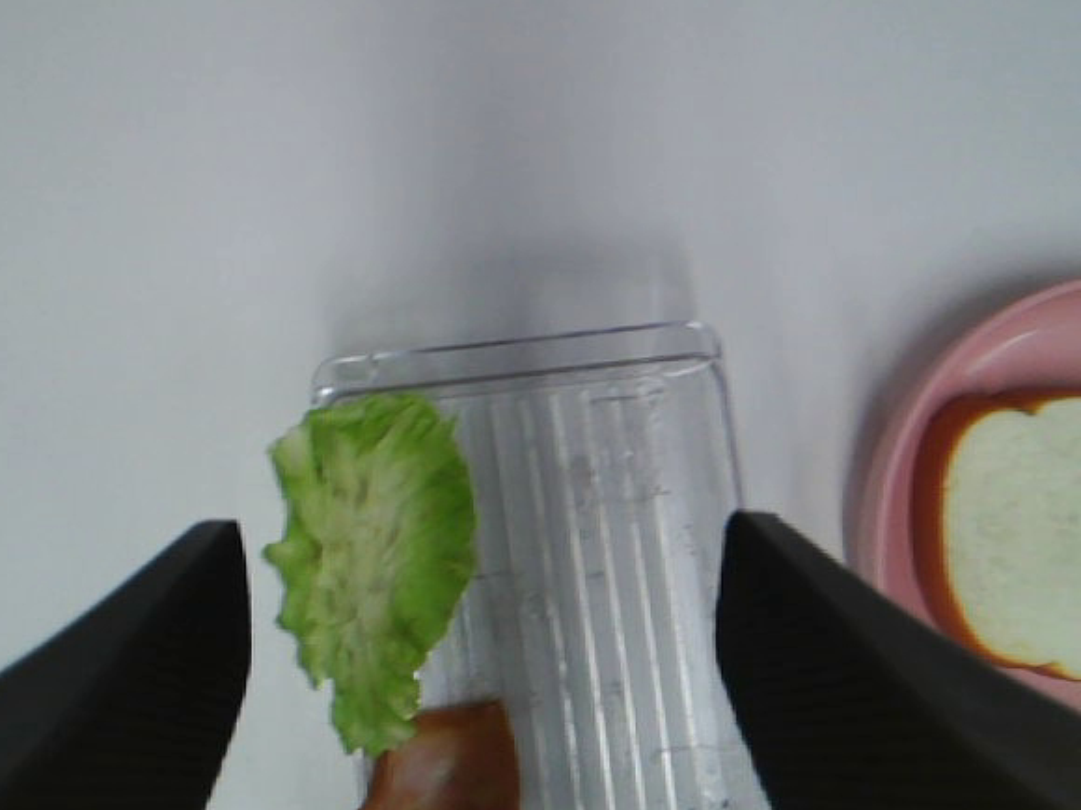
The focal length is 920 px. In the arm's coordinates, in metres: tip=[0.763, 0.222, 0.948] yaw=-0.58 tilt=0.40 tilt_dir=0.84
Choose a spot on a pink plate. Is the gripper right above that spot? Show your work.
Pink plate: pixel (1029, 347)
Where the gripper would land: (433, 448)
Offset right in the picture: about 0.220 m
Offset up in the picture: about 0.039 m
Picture right, in the arm's axes = (cos(yaw), sin(yaw)) = (cos(-0.58), sin(-0.58)) = (0.836, -0.548)
Picture up, in the arm's axes = (-sin(yaw), cos(yaw)) = (0.548, 0.836)
Move = offset right * picture right + offset up * picture up = 0.220 * (0.836, -0.548) + 0.039 * (0.548, 0.836) = (0.205, -0.088) m
Target = tip + move = (0.763, 0.222) + (0.205, -0.088) = (0.968, 0.134) m
Length of the move = sqrt(0.205^2 + (-0.088)^2) = 0.223 m
Lined up (within 0.02 m)? 0.223 >= 0.02, so no
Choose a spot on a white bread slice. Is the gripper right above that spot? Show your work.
White bread slice: pixel (999, 527)
Where the gripper would land: (433, 448)
Offset right in the picture: about 0.197 m
Offset up in the picture: about -0.025 m
Picture right, in the arm's axes = (cos(yaw), sin(yaw)) = (cos(-0.58), sin(-0.58)) = (0.836, -0.548)
Picture up, in the arm's axes = (-sin(yaw), cos(yaw)) = (0.548, 0.836)
Move = offset right * picture right + offset up * picture up = 0.197 * (0.836, -0.548) + (-0.025) * (0.548, 0.836) = (0.151, -0.129) m
Target = tip + move = (0.763, 0.222) + (0.151, -0.129) = (0.914, 0.093) m
Length of the move = sqrt(0.151^2 + (-0.129)^2) = 0.199 m
Lined up (within 0.02 m)? 0.199 >= 0.02, so no
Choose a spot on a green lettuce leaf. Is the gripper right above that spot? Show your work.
Green lettuce leaf: pixel (375, 557)
Where the gripper would land: (433, 448)
Offset right in the picture: about -0.019 m
Offset up in the picture: about -0.035 m
Picture right, in the arm's axes = (cos(yaw), sin(yaw)) = (cos(-0.58), sin(-0.58)) = (0.836, -0.548)
Picture up, in the arm's axes = (-sin(yaw), cos(yaw)) = (0.548, 0.836)
Move = offset right * picture right + offset up * picture up = -0.019 * (0.836, -0.548) + (-0.035) * (0.548, 0.836) = (-0.035, -0.019) m
Target = tip + move = (0.763, 0.222) + (-0.035, -0.019) = (0.728, 0.203) m
Length of the move = sqrt((-0.035)^2 + (-0.019)^2) = 0.040 m
Lined up (within 0.02 m)? 0.040 >= 0.02, so no
